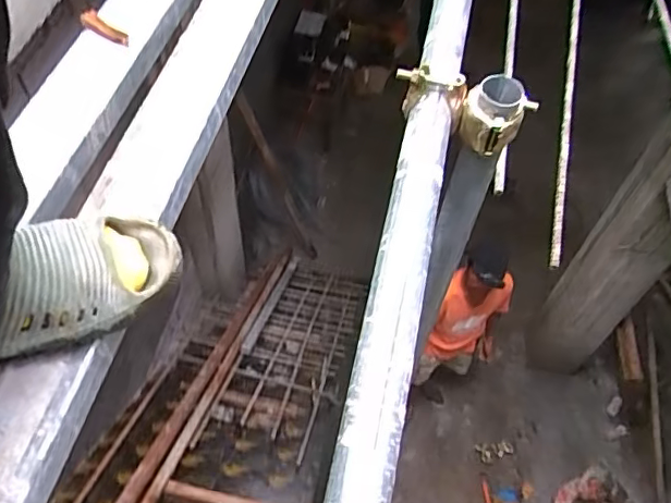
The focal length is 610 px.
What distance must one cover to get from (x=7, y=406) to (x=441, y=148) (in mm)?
457

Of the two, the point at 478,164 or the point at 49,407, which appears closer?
the point at 49,407

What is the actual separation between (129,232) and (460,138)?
383 millimetres

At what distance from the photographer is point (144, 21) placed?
0.86m

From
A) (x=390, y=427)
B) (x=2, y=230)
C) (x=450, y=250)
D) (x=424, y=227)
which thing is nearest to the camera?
(x=2, y=230)

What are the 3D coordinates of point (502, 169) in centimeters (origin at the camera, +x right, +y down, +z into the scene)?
(32.7, -16.1, 120.0)

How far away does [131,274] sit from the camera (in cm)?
50.6

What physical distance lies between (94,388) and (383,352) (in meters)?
0.24

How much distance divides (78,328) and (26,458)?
3.95 inches

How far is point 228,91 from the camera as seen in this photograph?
719 millimetres

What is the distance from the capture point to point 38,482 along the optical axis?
0.45 m

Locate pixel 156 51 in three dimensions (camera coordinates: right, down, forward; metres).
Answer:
(-0.221, -0.246, 0.757)

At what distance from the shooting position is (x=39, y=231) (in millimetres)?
507

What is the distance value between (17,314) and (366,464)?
0.28 meters

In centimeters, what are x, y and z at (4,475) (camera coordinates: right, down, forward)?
(-23.8, 16.1, 44.3)

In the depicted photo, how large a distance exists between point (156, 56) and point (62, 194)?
23.5 centimetres

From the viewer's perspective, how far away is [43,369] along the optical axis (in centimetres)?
49.1

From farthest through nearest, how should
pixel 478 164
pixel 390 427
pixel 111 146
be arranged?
pixel 478 164, pixel 111 146, pixel 390 427

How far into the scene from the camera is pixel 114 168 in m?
0.62

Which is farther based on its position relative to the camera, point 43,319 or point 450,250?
point 450,250

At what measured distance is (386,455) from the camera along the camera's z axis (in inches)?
17.67

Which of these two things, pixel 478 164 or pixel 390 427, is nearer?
pixel 390 427

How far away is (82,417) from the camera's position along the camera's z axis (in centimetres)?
50.2
